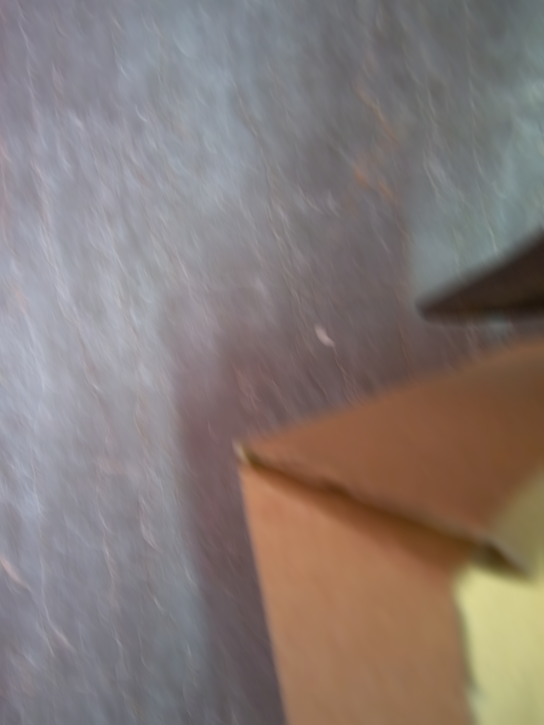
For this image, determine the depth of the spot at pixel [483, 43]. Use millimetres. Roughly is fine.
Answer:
162
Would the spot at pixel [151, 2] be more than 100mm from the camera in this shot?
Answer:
Yes.
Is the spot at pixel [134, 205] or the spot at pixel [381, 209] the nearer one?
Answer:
spot at pixel [381, 209]
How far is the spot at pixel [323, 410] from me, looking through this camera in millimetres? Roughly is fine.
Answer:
191
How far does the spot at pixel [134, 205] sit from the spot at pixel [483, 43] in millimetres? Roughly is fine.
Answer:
214
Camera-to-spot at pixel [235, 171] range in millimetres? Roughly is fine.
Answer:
203
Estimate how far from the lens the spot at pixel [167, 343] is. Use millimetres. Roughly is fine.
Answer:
222
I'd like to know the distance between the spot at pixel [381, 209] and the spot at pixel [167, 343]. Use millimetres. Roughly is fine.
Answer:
157
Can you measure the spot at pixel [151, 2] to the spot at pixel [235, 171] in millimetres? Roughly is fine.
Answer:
144
